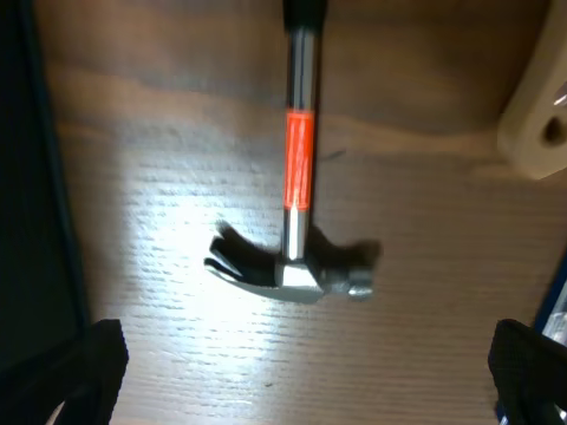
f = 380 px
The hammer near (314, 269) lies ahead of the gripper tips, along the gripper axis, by 5.7 centimetres.
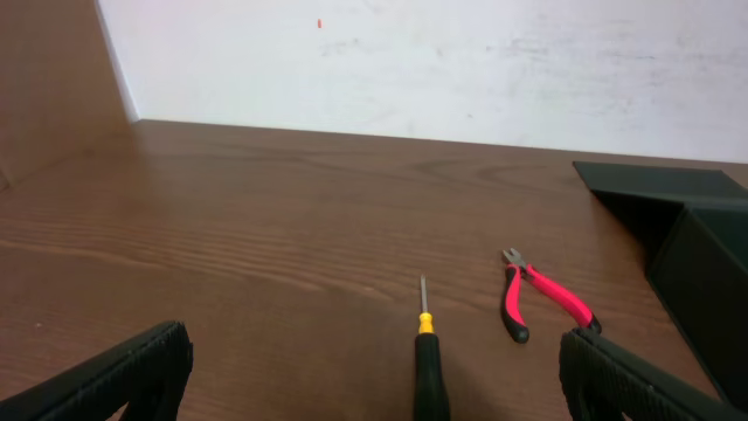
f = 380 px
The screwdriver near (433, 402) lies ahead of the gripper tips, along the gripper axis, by 9.3 centimetres.
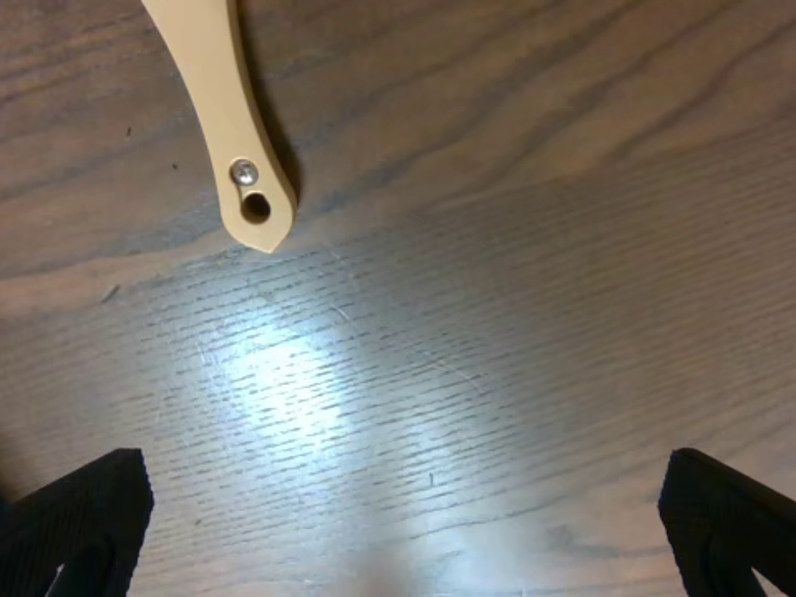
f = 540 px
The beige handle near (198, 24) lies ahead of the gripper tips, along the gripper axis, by 10.9 centimetres.
